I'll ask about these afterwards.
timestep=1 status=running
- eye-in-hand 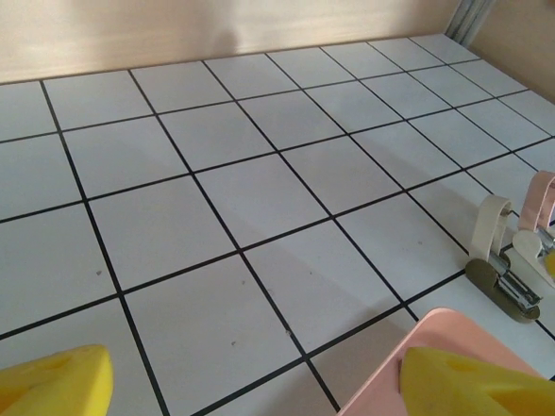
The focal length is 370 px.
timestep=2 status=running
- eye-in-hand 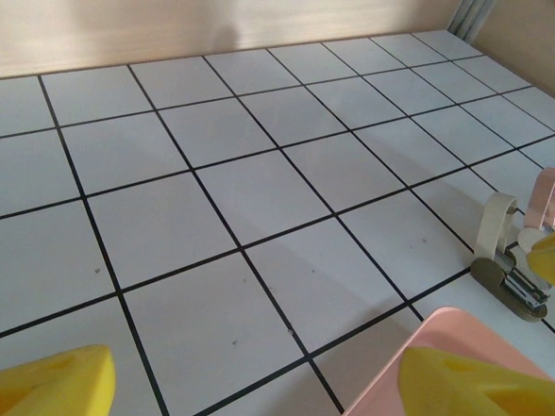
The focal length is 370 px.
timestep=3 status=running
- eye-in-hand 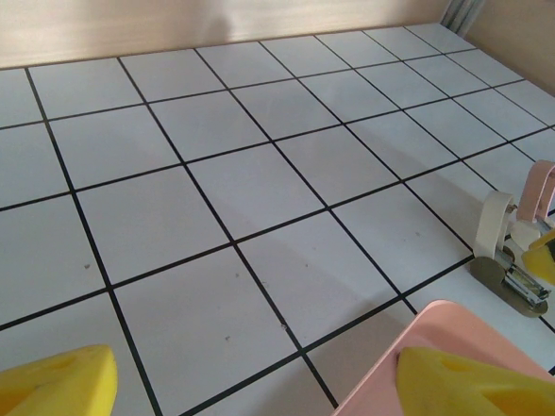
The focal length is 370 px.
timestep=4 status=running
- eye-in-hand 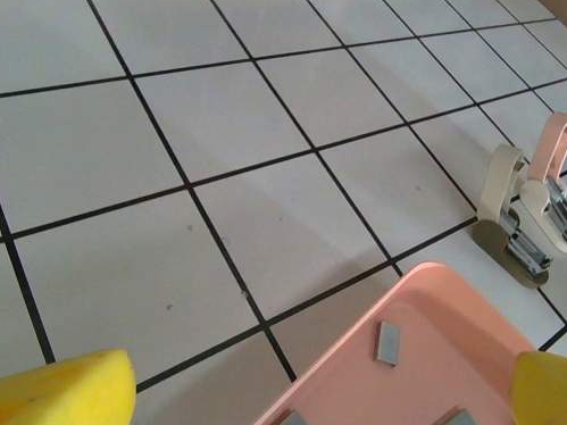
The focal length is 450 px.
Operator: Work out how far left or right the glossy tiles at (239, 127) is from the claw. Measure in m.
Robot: 0.058 metres to the left
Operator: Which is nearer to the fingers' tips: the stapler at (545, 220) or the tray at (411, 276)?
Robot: The tray
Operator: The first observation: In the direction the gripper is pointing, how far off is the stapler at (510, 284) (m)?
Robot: 0.187 metres
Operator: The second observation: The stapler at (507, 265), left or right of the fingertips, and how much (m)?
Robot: 0.209 metres to the right
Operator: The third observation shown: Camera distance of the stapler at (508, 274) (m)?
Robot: 0.303 metres
